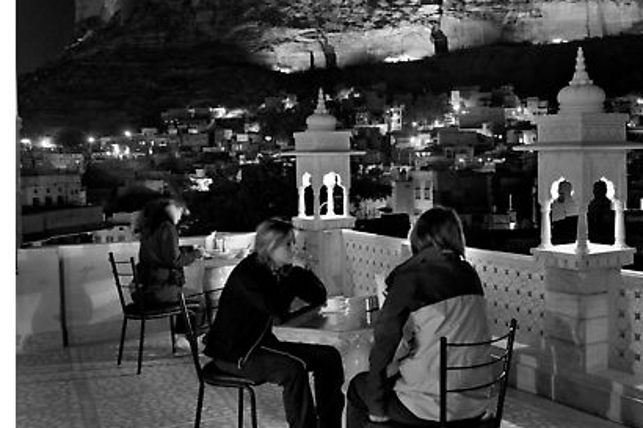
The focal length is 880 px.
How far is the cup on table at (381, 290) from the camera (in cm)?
371.9
